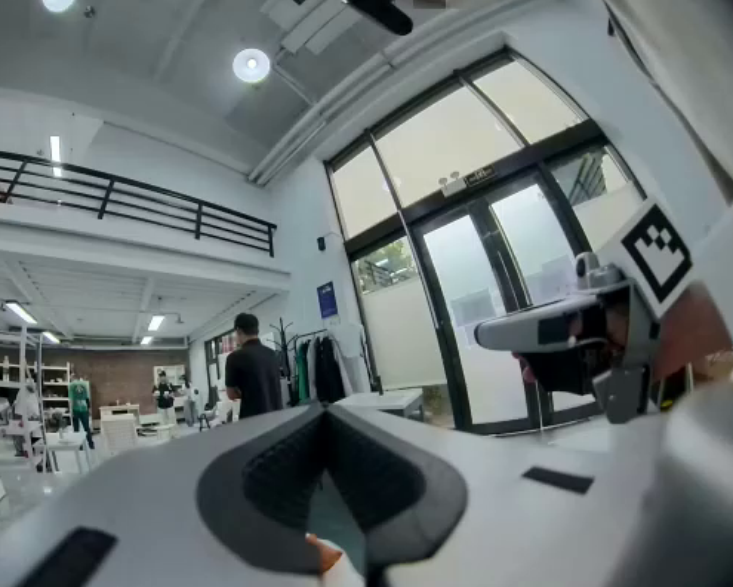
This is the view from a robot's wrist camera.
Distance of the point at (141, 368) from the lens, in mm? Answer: About 4259 millimetres
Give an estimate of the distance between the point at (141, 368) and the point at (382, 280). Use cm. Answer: About 707.3 centimetres
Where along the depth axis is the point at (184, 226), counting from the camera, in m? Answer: About 2.415 metres
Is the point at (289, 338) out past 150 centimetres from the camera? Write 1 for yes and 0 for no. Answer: 1
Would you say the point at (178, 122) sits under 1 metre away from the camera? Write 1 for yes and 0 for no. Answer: 0
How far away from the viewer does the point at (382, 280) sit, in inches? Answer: About 119.7 inches
